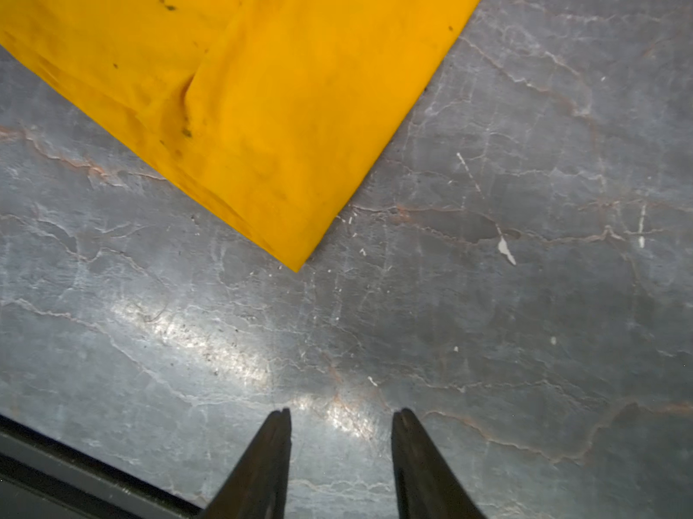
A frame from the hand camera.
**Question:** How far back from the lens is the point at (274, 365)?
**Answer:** approx. 6.1 inches

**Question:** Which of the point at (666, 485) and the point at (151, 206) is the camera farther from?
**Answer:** the point at (666, 485)

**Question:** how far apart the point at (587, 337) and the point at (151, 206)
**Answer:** approx. 9.9 inches

